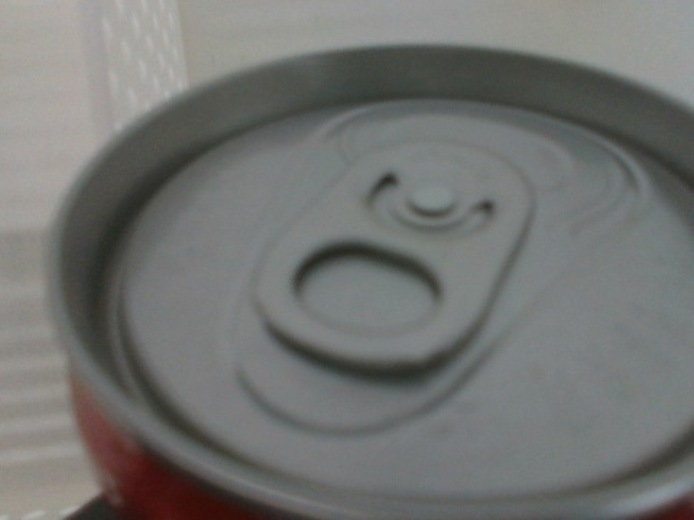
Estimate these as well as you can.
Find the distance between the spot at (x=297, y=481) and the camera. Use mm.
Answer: 109 millimetres.
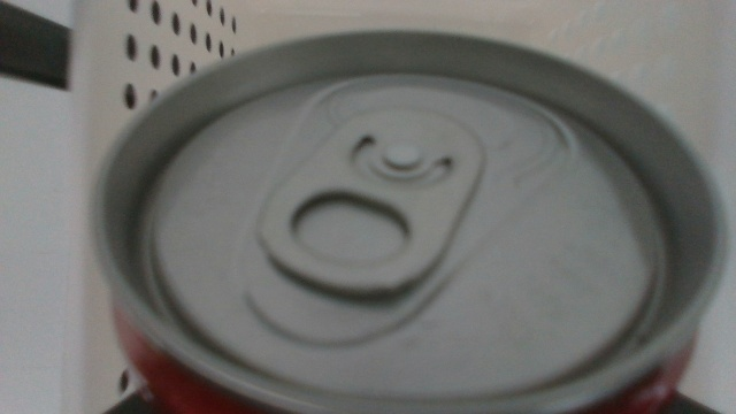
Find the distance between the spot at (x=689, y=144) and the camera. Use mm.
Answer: 185 millimetres.
